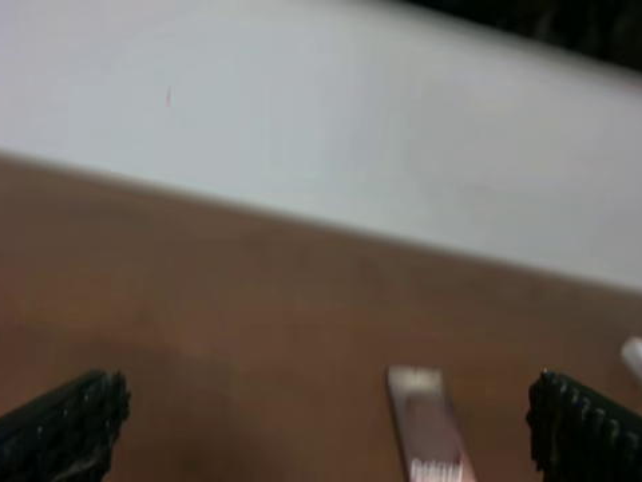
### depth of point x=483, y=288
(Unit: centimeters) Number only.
76.3

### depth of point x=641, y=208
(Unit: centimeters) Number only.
80.3

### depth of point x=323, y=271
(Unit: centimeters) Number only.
69.7

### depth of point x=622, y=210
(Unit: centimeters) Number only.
80.5

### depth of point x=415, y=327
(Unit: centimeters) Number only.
63.9

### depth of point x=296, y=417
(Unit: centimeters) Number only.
47.1

